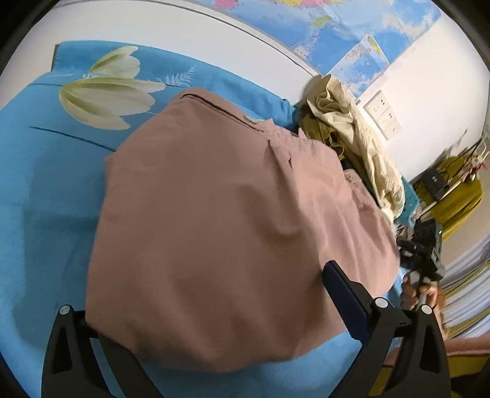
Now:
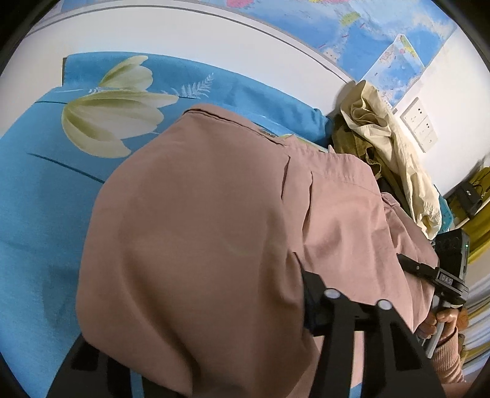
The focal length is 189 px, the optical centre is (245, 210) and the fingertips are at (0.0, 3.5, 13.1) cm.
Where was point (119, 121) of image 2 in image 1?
[116, 102]
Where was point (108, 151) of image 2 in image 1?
[109, 124]
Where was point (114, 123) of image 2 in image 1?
[111, 103]
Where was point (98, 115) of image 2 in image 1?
[95, 96]
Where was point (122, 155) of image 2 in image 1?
[123, 128]
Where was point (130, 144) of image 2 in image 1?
[128, 120]
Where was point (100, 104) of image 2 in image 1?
[96, 87]
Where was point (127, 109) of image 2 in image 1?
[122, 92]
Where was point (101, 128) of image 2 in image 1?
[100, 107]
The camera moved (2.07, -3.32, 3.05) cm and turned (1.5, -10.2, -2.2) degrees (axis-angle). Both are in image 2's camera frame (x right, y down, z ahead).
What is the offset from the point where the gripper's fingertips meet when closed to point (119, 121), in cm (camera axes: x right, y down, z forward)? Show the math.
Match in image 1: (116, 102)
Lens distortion: too large to triangulate
Depth ≈ 16.0 cm
Right of the camera ≈ -14.2 cm
Down from the camera ≈ -10.0 cm
From the fingertips = (right, down, depth) - fingertips = (-14.2, -10.0, 16.0) - (0.0, 3.5, 13.1) = (-14.2, -13.5, 2.9) cm
Between the fingers? no
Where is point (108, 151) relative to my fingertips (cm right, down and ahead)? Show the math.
Match in image 1: (109, 124)
Lens distortion: noticeable, but triangulation still works here
Without the rotation = (109, 124) rotated by (-1.5, 10.2, 2.2) degrees = (159, 134)
Disparity in x = 159 - 108 = 51 px
Pixels from centre = 159 - 245 = -86 px
Depth = (focal length × move right - pixels from centre × move ahead) / disparity = (189 × 2.07 - (-86) × 3.05) / 51 = (391.23 - (-262.3)) / 51 = 653.53 / 51 = 12.8 cm
Right of the camera ≈ -12.0 cm
Down from the camera ≈ -5.2 cm
From the fingertips = (right, down, depth) - fingertips = (-12.0, -5.2, 12.8) - (0.0, 3.5, 13.1) = (-12.0, -8.7, -0.3) cm
Between the fingers? no
